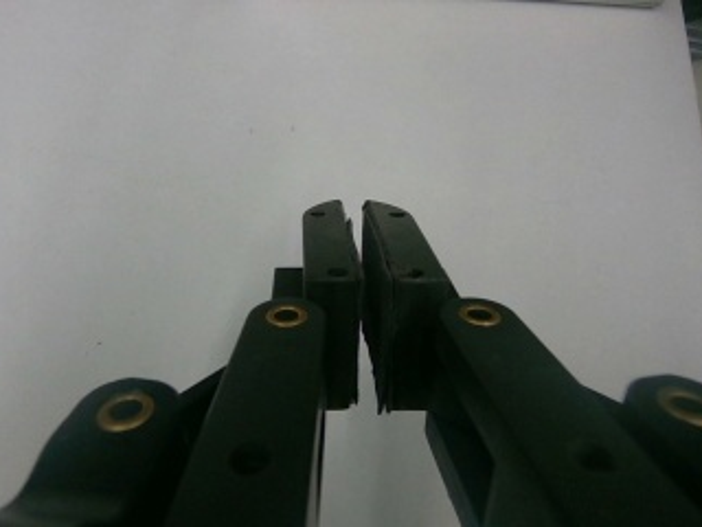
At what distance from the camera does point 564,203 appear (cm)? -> 16 cm or so.
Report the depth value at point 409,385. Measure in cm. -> It's about 8 cm away.
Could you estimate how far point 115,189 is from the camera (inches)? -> Roughly 6 in from the viewpoint.
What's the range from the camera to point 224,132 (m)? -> 0.15 m or so.
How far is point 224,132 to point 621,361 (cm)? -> Somewhere around 14 cm.
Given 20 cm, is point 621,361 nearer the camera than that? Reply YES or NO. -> YES
